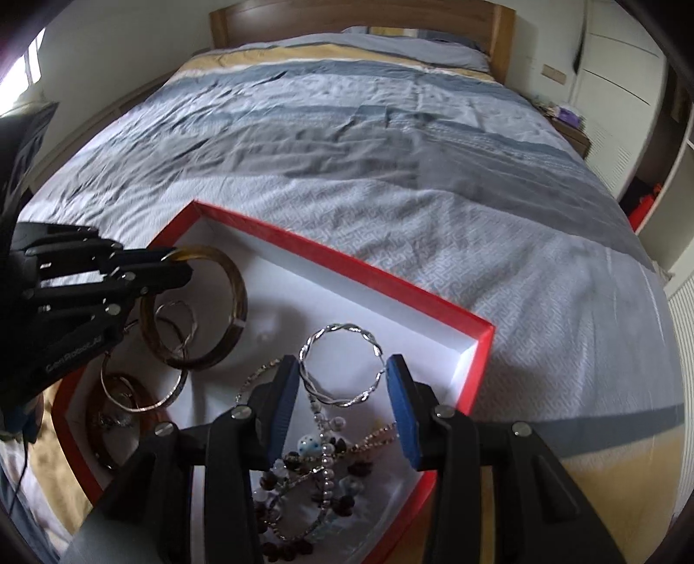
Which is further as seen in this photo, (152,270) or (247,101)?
(247,101)

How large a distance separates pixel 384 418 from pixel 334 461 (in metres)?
0.033

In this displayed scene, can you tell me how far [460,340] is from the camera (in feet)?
0.395

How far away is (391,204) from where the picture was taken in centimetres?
20.0

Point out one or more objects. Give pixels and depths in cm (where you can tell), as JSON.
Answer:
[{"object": "wooden headboard", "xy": [356, 13]}, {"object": "twisted silver bangle", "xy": [347, 326]}, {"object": "amber bangle", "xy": [93, 434]}, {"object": "box", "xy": [347, 264], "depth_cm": 12.9}]

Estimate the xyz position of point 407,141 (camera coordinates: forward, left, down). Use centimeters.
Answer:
(28.0, -7.8, -18.3)

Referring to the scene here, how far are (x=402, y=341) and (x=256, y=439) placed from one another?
0.301 ft

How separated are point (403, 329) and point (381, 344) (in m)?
0.014

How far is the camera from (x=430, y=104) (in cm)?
39.8

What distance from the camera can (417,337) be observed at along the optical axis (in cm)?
13.7

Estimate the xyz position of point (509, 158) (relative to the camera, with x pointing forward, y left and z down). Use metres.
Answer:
(0.279, -0.228, -0.184)

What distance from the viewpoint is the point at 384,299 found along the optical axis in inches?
5.21

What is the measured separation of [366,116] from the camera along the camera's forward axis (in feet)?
1.107

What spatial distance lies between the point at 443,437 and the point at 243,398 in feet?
0.344

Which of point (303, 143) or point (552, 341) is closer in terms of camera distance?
point (552, 341)

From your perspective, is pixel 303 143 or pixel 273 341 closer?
pixel 273 341

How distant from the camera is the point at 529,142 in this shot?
32.9cm

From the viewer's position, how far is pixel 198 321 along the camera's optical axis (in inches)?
6.08
